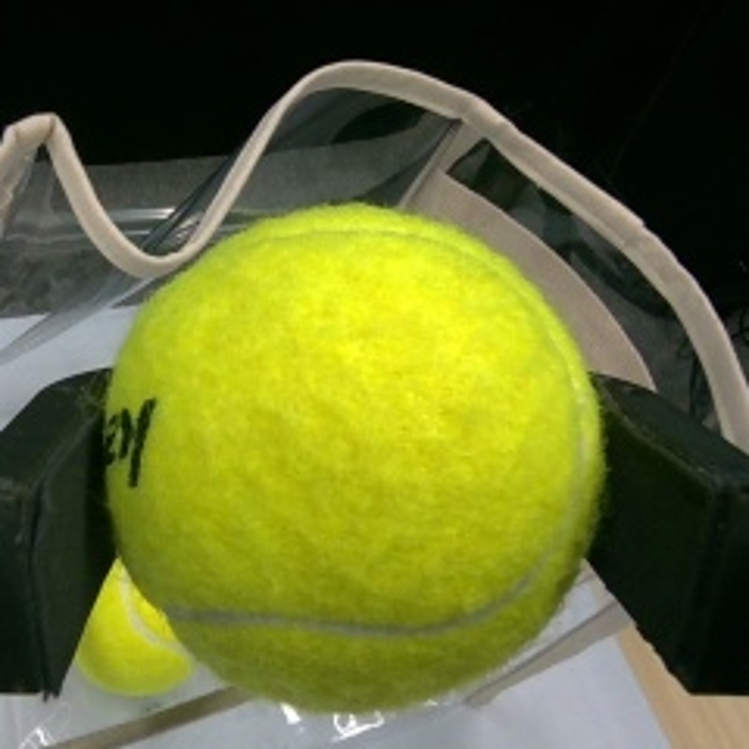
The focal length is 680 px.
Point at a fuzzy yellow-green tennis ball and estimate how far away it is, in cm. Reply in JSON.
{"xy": [354, 472], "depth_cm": 7.0}
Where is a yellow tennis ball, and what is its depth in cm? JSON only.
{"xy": [135, 663], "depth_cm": 26.5}
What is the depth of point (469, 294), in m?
0.078
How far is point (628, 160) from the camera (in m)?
1.290
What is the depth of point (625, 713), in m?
0.348
